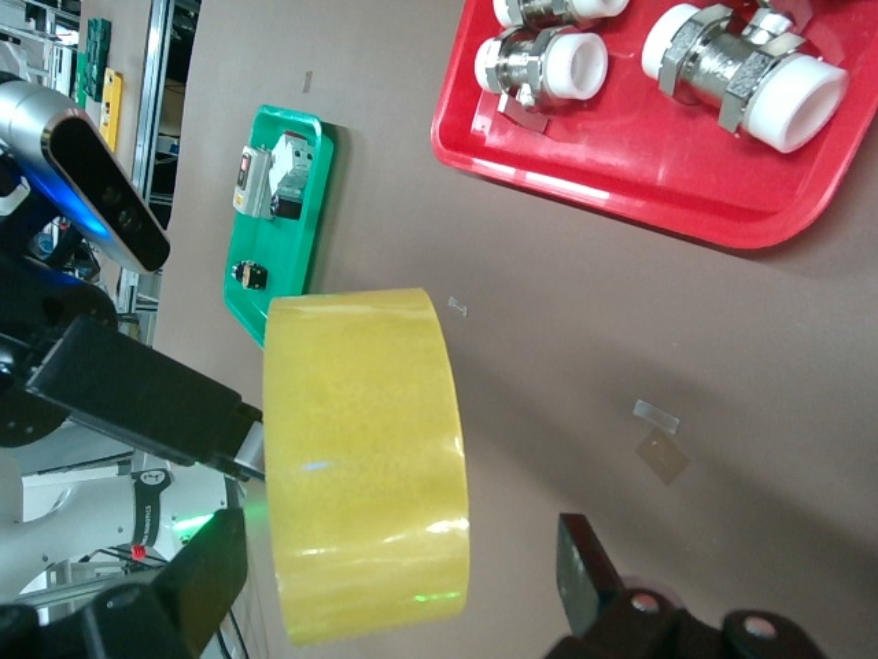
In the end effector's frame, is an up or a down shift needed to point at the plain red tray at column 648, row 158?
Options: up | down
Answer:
up
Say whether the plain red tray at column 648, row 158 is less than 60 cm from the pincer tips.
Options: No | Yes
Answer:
Yes
